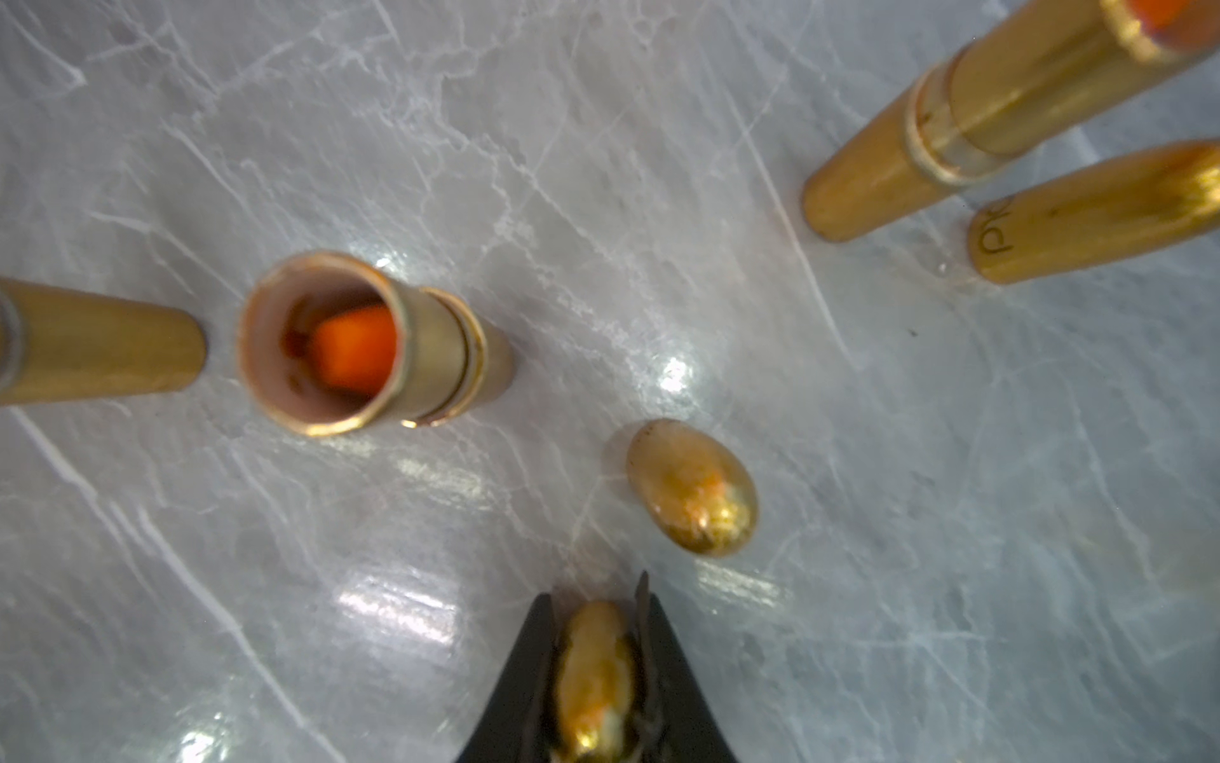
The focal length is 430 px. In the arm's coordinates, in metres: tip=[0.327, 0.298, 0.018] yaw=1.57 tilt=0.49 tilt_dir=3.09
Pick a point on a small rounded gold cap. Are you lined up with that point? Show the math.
Small rounded gold cap: pixel (593, 669)
Where the gripper would land: (599, 616)
Offset right in the picture ≈ -0.001 m
Offset up in the picture ≈ 0.000 m
Picture right, in the arm's axes = (cos(yaw), sin(yaw)) = (cos(1.57), sin(1.57)) = (0.001, 1.000)
Picture up, in the arm's axes = (-sin(yaw), cos(yaw)) = (-1.000, 0.001)
Move = offset right · picture right + offset up · picture up = -0.001 · (0.001, 1.000) + 0.000 · (-1.000, 0.001) = (0.000, -0.001) m
New position = tip + move = (0.327, 0.298) + (0.000, -0.001) = (0.327, 0.297) m
Distance to move = √(0.000² + (-0.001)²) = 0.001 m
Lined up (within 0.02 m)? 0.001 < 0.02, so yes
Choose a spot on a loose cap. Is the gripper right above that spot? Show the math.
Loose cap: pixel (691, 489)
Where the gripper would land: (599, 616)
Offset right in the picture ≈ 0.013 m
Offset up in the picture ≈ 0.033 m
Picture right, in the arm's axes = (cos(yaw), sin(yaw)) = (cos(1.57), sin(1.57)) = (0.001, 1.000)
Picture up, in the arm's axes = (-sin(yaw), cos(yaw)) = (-1.000, 0.001)
Move = offset right · picture right + offset up · picture up = 0.013 · (0.001, 1.000) + 0.033 · (-1.000, 0.001) = (-0.033, 0.013) m
New position = tip + move = (0.327, 0.298) + (-0.033, 0.013) = (0.294, 0.311) m
Distance to move = √((-0.033)² + 0.013²) = 0.035 m
Lined up (within 0.02 m)? 0.035 ≥ 0.02, so no
